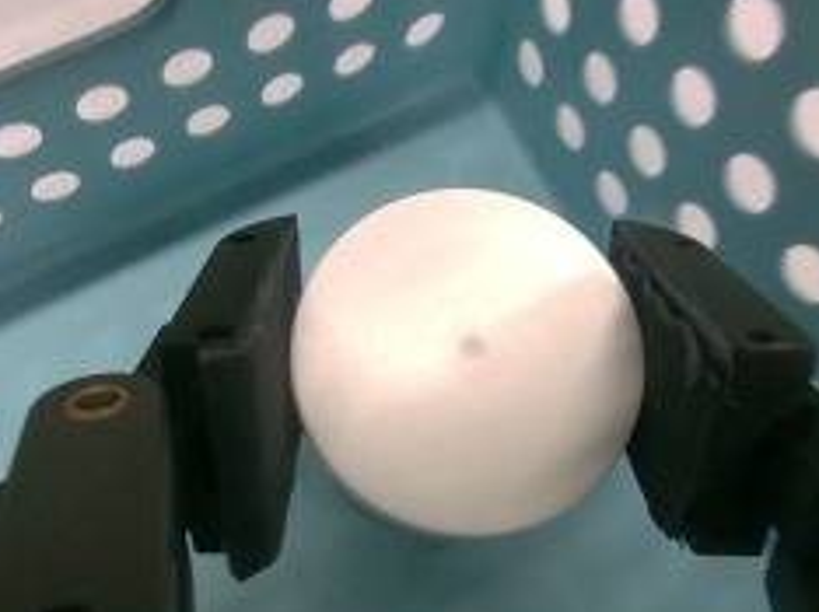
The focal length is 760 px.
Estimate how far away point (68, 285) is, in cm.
15.1
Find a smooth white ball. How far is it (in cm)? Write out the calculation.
Location: (463, 386)
Edge pixels: (292, 363), (642, 363)
Size in the image = 642 − 292 = 350 px
Real size ≈ 4.2 cm
Depth = focal length × real size ÷ size in the image = 760 × 4.2 ÷ 350 = 9.1 cm
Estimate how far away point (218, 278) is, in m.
0.093
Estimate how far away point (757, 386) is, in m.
0.077
